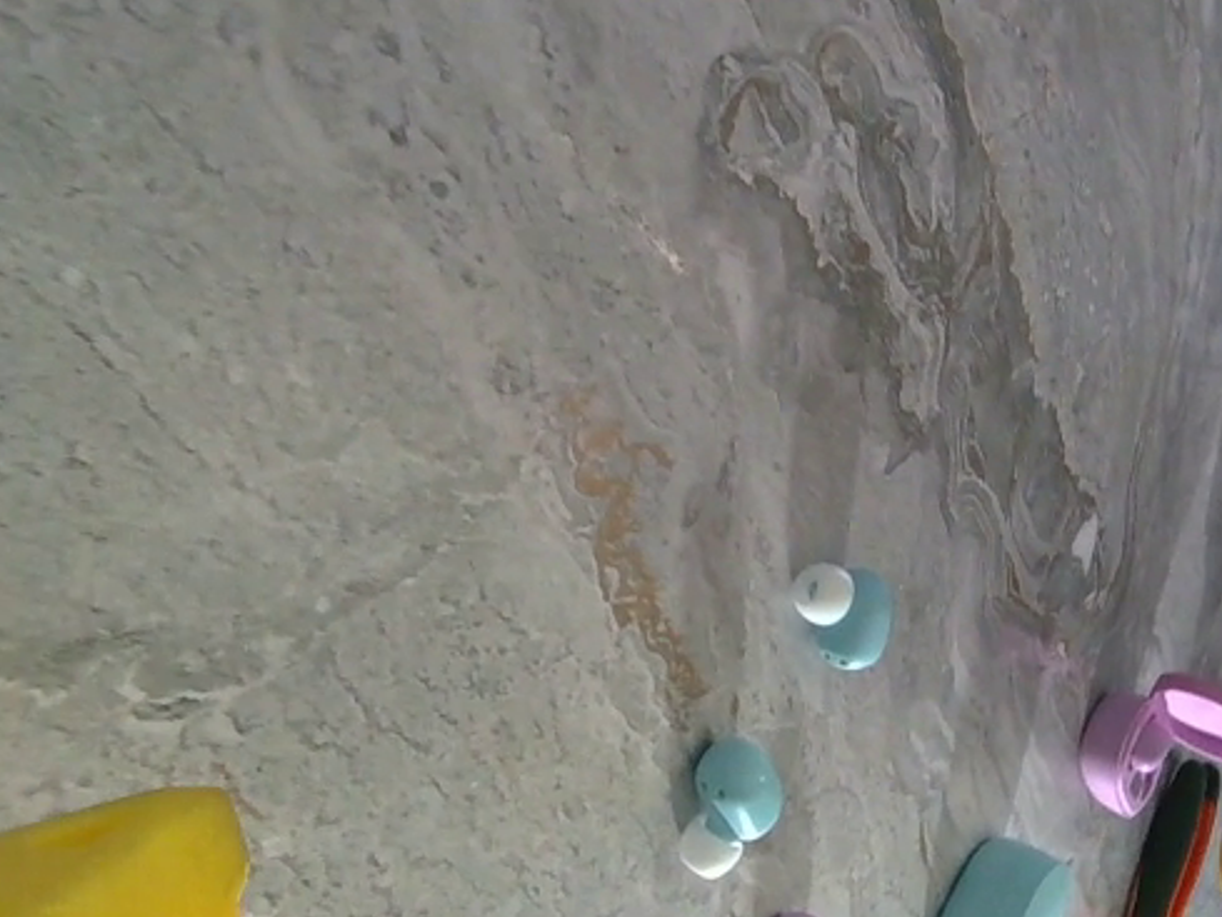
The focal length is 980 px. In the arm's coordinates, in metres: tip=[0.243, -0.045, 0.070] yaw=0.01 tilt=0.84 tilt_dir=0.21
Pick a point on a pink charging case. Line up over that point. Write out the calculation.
Pink charging case: pixel (1190, 713)
Going straight down, the gripper lands at: (390, 631)
Error right in the picture ≈ 0.303 m
Error up in the picture ≈ -0.138 m
Picture right, in the arm's axes = (cos(yaw), sin(yaw)) = (cos(0.01), sin(0.01)) = (1.000, 0.010)
Picture up, in the arm's axes = (-sin(yaw), cos(yaw)) = (-0.010, 1.000)
Move = error right × picture right + error up × picture up = 0.303 × (1.000, 0.010) + (-0.138) × (-0.010, 1.000) = (0.304, -0.135) m
New position = tip + move = (0.243, -0.045) + (0.304, -0.135) = (0.547, -0.180) m
Length of the move = √(0.304² + (-0.135)²) = 0.333 m
Lined up before moving (within 0.02 m)? 0.333 ≥ 0.02, so no
